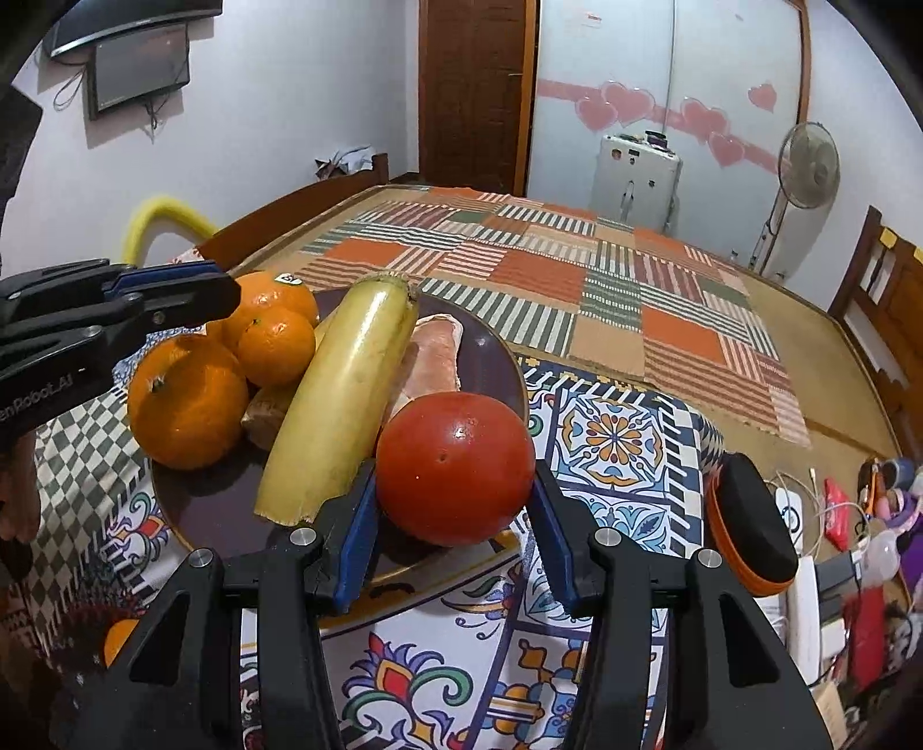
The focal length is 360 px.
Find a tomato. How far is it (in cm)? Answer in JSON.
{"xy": [456, 457], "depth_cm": 9.0}
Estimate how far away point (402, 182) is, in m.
2.430
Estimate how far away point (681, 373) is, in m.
0.488
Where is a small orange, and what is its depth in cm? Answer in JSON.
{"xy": [277, 342], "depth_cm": 12.3}
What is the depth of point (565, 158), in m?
1.565
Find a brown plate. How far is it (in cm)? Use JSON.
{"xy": [206, 506], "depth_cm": 12.3}
